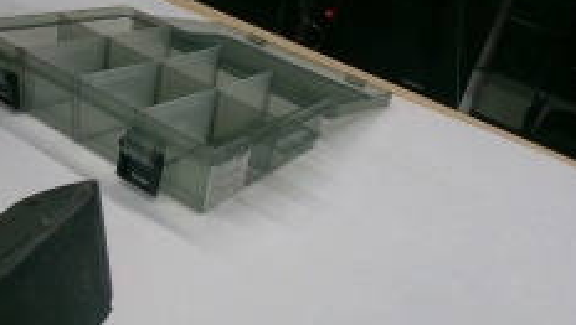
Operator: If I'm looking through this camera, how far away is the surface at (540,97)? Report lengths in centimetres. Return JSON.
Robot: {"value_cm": 122.5}
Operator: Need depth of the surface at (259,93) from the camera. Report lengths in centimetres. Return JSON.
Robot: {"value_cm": 37.4}
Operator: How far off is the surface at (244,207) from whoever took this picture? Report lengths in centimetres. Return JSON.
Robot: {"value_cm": 30.2}
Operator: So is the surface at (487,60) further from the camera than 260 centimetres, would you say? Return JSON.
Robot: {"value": false}
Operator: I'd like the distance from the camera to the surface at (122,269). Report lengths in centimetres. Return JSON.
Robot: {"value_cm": 24.0}
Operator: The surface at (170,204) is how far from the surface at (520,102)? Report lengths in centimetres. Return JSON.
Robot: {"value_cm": 171.5}
